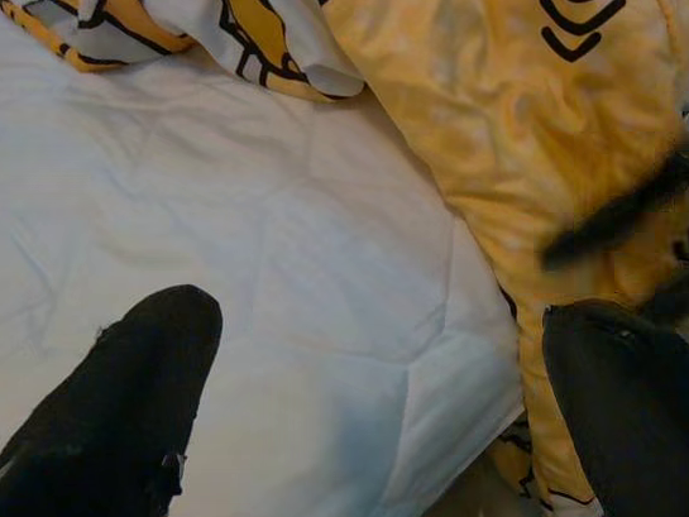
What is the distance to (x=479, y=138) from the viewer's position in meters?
0.30

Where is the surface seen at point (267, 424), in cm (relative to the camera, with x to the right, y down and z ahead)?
(-4.2, 9.0, 27.7)

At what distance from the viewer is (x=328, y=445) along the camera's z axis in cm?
28.0

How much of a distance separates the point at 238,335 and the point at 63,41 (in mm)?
294

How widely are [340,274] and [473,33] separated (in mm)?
160

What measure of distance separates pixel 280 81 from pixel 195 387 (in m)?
0.32

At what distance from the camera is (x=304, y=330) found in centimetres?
29.8

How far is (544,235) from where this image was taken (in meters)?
0.31

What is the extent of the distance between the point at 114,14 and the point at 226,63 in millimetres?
82

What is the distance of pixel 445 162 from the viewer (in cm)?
30.4

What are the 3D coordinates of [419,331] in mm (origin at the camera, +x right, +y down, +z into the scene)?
(44, 44, 307)

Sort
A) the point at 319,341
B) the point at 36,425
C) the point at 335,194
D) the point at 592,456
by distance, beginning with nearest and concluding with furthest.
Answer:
the point at 36,425
the point at 592,456
the point at 319,341
the point at 335,194

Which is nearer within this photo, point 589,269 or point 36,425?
point 36,425

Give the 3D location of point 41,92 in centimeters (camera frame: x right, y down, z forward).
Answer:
(-23.6, -12.9, 40.2)

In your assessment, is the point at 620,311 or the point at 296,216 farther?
the point at 296,216

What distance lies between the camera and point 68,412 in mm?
62

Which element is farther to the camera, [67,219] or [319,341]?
[67,219]

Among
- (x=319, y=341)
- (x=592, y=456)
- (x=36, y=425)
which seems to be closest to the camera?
(x=36, y=425)

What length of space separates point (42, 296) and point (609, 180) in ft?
1.15

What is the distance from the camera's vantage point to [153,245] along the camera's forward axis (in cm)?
32.7

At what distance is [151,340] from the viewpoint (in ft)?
0.25

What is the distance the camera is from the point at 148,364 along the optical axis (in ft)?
0.23

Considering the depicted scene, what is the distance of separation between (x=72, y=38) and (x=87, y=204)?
152mm
